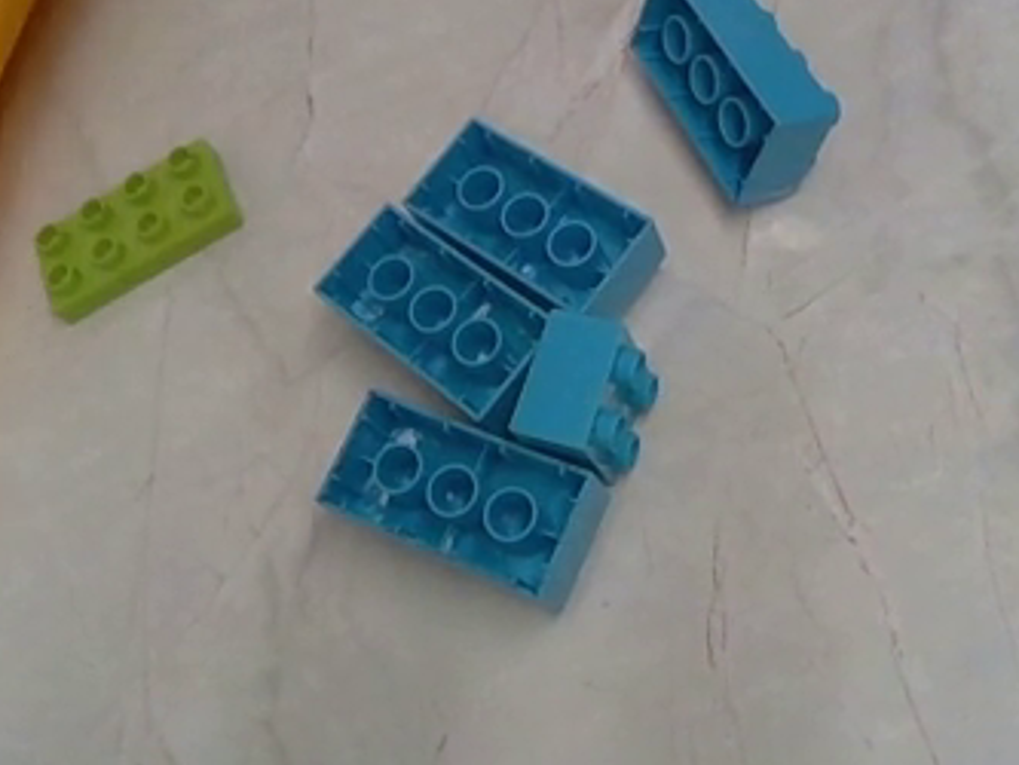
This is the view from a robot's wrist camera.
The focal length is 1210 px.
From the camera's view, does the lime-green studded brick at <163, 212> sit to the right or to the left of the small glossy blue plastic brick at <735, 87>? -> Left
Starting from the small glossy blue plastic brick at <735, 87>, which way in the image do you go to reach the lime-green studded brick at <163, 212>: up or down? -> Down
